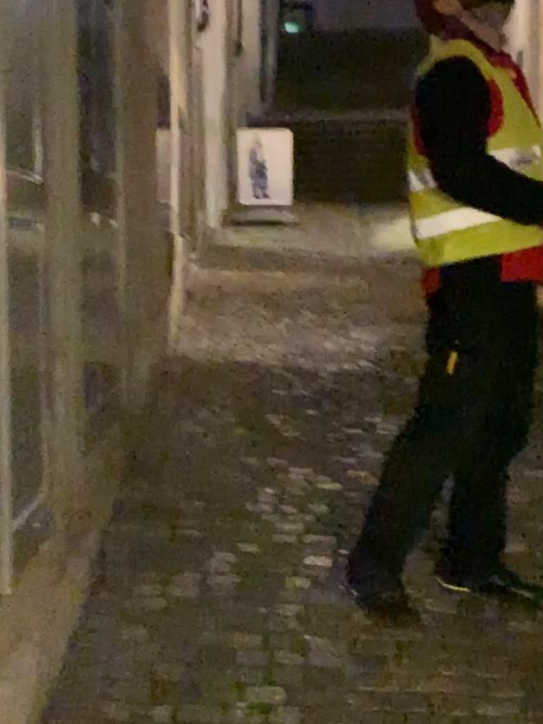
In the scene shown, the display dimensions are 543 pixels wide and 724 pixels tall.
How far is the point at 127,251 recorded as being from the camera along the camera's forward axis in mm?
4505

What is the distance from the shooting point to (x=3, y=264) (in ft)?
8.15

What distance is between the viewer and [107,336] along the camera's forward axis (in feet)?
14.3

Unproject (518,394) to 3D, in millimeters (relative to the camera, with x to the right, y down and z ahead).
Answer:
(646, 86, 3615)

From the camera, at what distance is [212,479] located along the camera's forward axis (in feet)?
15.4

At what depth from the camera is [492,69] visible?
3482 millimetres

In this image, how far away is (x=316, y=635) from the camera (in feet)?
11.2

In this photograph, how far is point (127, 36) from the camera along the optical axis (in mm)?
4436

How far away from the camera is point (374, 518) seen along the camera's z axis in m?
3.63

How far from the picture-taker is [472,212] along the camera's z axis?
3452 millimetres
